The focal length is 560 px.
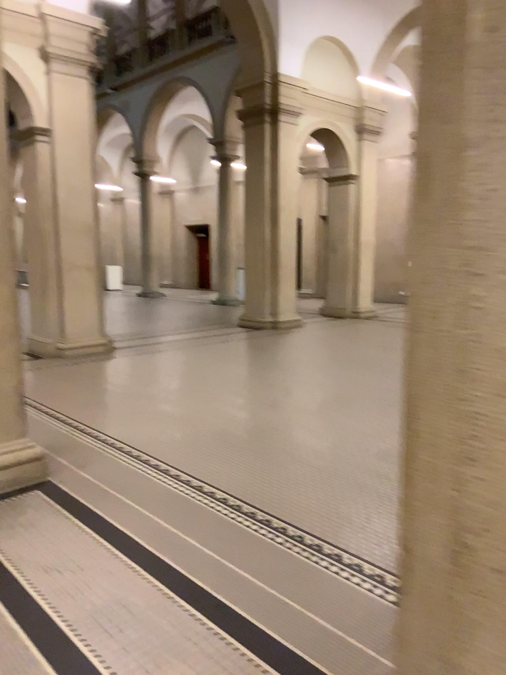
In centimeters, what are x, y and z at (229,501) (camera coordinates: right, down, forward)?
(-15, 100, 340)

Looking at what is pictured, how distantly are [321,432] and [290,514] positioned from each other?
1.43 metres

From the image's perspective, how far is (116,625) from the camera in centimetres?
226

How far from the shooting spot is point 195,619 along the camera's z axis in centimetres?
230

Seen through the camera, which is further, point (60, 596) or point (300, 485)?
point (300, 485)

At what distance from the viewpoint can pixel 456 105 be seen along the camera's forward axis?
31.9 inches

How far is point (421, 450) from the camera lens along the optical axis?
0.92 metres

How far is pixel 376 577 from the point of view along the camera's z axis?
257 cm

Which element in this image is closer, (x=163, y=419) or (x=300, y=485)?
(x=300, y=485)

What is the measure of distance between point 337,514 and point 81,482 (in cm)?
169

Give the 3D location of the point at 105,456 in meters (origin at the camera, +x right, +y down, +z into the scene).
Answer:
(-1.10, 0.89, 4.13)

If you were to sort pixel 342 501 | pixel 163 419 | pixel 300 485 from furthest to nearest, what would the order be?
pixel 163 419 > pixel 300 485 > pixel 342 501

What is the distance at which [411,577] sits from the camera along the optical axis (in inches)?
38.3

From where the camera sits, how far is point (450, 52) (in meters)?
0.82

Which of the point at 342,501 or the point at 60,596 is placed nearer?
the point at 60,596

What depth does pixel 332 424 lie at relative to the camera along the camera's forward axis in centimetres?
476

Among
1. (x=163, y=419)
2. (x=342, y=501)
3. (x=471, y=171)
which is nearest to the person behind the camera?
(x=471, y=171)

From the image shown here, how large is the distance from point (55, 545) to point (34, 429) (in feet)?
6.50

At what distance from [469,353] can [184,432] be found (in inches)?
162

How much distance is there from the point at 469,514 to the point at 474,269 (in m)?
0.29

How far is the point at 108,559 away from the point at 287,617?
964 millimetres

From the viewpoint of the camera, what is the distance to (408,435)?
0.95 metres

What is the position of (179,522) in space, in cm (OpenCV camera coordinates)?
(-42, 105, 314)
